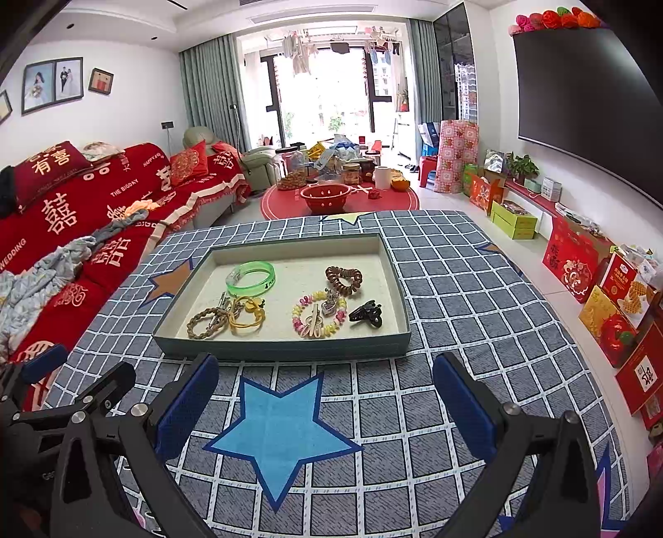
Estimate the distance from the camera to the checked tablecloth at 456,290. 31.2 centimetres or so.
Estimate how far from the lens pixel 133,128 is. Its depth is about 161.3 centimetres.
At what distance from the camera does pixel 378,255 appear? Approximately 39.5 centimetres.
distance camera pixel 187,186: The camera is 157.6 centimetres from pixel 187,186.
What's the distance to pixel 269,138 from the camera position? 393.0 centimetres.
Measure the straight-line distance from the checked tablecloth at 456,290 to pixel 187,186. 187.2 centimetres
